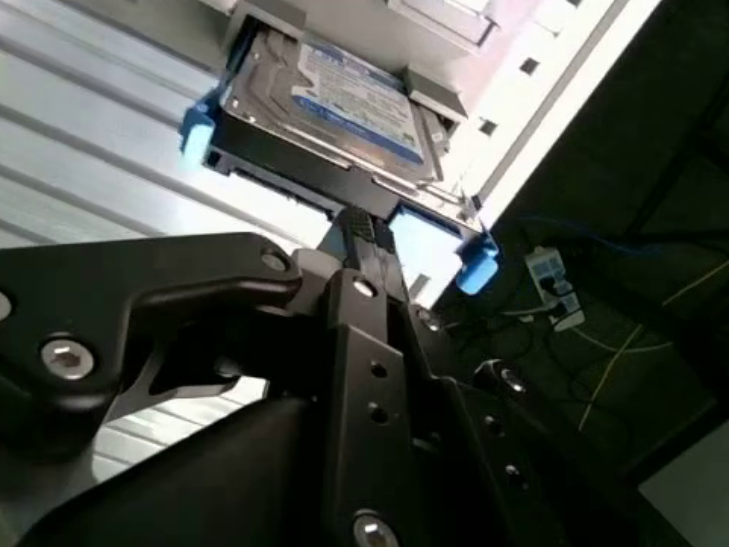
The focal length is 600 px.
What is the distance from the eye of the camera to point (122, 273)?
0.088 metres

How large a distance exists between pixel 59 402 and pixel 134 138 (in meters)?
0.324

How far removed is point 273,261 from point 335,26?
242 mm

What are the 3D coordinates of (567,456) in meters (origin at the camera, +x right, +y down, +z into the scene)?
(0.035, 0.032, 0.106)

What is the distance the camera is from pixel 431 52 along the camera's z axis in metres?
0.329

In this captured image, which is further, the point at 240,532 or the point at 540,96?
the point at 540,96

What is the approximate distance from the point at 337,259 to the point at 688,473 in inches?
73.67

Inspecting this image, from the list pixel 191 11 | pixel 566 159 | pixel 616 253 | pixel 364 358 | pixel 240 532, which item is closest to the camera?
pixel 240 532

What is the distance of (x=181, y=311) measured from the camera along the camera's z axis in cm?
9.4

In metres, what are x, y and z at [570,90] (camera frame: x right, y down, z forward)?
(0.117, -0.104, 0.351)

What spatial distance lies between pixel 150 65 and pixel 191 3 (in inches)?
1.73

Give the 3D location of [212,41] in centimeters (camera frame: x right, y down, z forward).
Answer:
(-8.3, -12.6, 32.4)

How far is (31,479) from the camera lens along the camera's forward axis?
2.56 inches

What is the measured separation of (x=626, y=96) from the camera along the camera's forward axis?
1.178 m

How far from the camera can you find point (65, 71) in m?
0.332

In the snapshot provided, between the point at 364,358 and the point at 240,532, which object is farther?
the point at 364,358

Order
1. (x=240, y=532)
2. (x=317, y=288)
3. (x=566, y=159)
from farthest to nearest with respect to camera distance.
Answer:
(x=566, y=159)
(x=317, y=288)
(x=240, y=532)

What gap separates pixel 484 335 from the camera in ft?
4.904

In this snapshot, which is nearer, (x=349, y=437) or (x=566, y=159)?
(x=349, y=437)

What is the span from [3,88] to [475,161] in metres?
0.282

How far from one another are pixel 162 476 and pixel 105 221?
356 millimetres

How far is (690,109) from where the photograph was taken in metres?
1.195

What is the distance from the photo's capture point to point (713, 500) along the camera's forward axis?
5.281 feet
